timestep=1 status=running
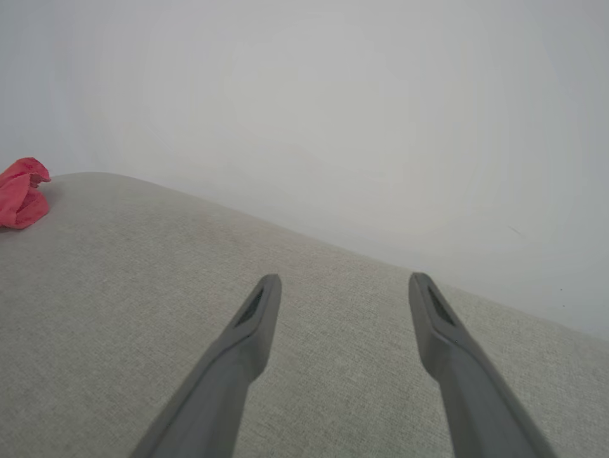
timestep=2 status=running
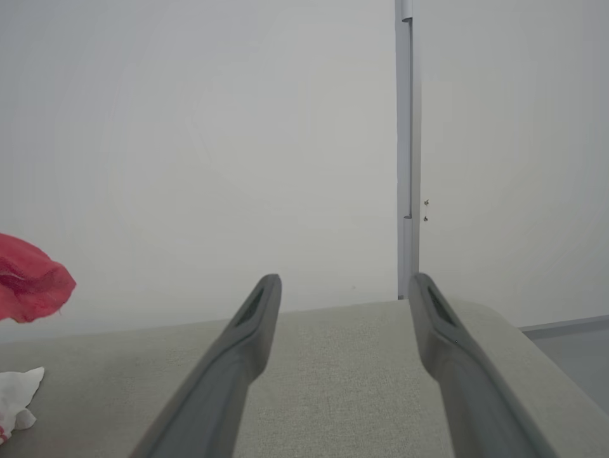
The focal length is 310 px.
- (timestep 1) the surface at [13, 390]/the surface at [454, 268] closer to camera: the surface at [13, 390]
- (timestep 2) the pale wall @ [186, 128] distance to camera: 58.7 centimetres
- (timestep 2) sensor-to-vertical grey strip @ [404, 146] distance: 61.3 centimetres
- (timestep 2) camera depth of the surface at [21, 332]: 68.1 centimetres
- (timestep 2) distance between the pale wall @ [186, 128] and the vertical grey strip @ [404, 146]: 41.2 centimetres
